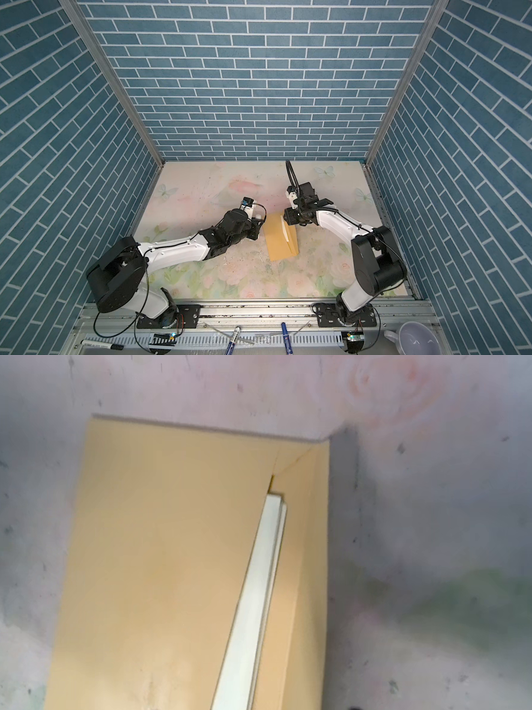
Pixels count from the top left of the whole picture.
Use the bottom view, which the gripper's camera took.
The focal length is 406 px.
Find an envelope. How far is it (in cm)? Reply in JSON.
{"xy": [162, 561], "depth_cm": 18.4}
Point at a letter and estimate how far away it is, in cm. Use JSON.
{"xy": [252, 611], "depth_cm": 17.3}
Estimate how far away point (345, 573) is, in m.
0.167
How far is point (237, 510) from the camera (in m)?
0.178
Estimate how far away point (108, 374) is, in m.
0.199
